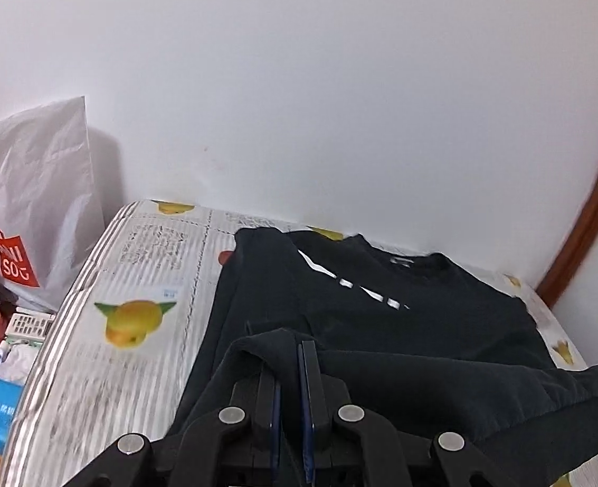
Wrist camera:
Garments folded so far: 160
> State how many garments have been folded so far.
So far, 160 garments have been folded.
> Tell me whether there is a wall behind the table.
Yes, there is a wall behind the table.
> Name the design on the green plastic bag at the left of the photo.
The bag at the left is white rather than green, and it has a red patch with white lettering.
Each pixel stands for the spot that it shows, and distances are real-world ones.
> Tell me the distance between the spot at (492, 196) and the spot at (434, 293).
My estimate is 10.4 inches.
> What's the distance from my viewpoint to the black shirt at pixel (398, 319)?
It's about 14.1 inches away.
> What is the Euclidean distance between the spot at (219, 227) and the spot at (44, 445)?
~14.0 inches
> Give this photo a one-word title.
Laundry
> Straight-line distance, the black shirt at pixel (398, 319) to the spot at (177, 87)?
It comes to 16.7 inches.
